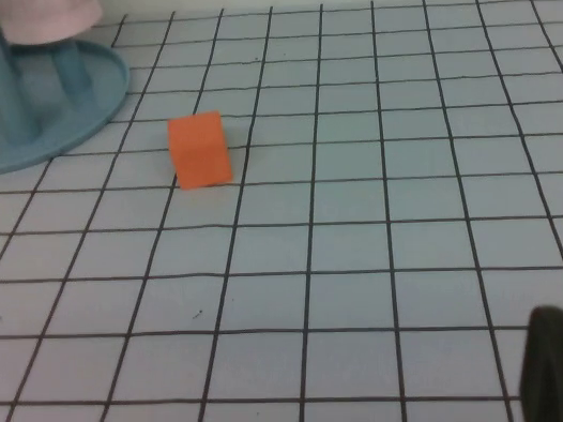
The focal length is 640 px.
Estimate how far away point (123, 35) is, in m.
0.61
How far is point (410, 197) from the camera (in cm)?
41.9
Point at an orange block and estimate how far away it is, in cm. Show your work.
Position in the image: (199, 153)
Edges: (191, 116), (205, 185)
Apparent span = √((205 - 191)² + (185 - 116)²) = 70 px
Real span ≈ 4.8 cm
Depth = focal length · real span / apparent span = 640 · 4.8 / 70 = 43.9 cm
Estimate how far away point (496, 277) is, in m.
0.37
